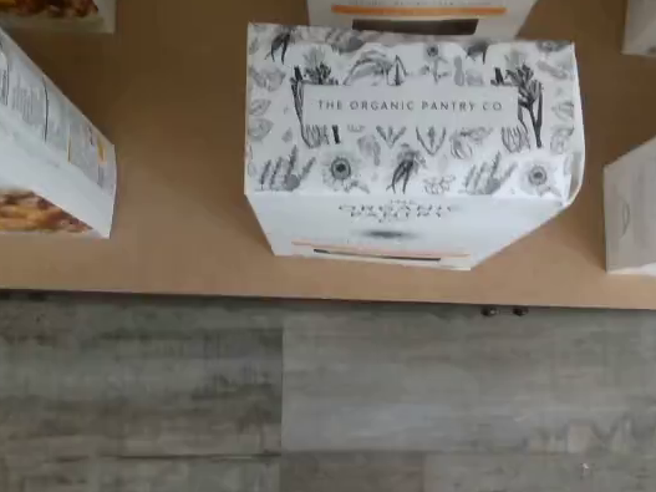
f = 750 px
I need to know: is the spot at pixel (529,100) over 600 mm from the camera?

no

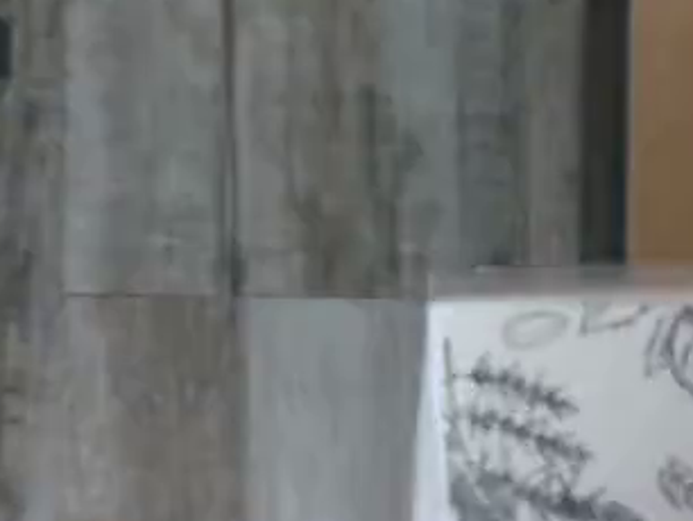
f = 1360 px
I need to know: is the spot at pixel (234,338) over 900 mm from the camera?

no

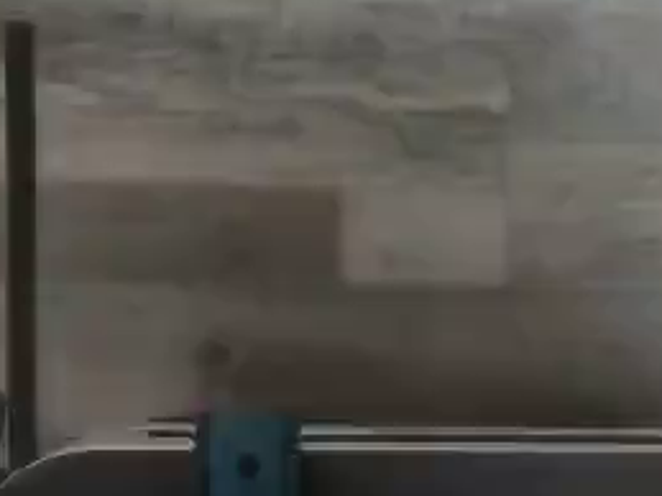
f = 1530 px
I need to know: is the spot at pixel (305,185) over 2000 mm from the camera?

no

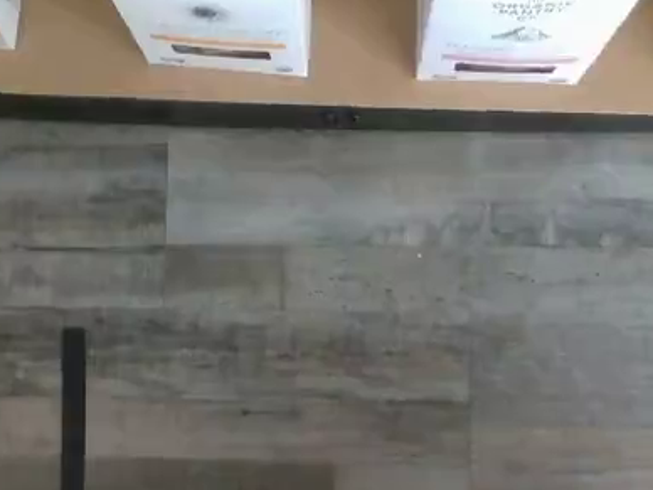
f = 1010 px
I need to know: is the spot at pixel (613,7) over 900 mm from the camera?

no

